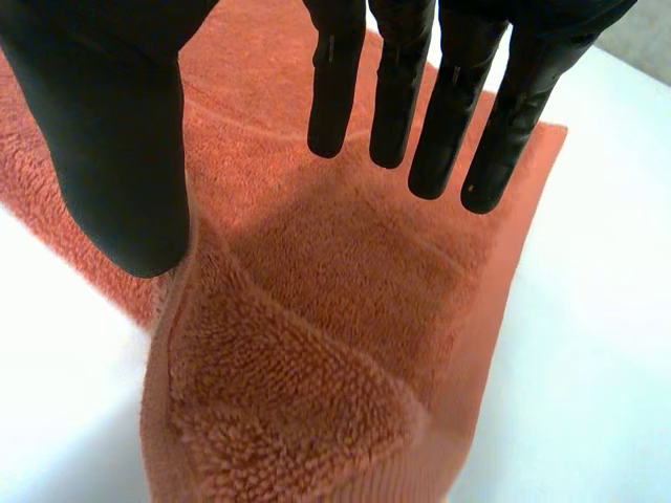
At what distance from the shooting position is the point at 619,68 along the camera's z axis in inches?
21.17

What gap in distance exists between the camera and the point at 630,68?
55.1cm
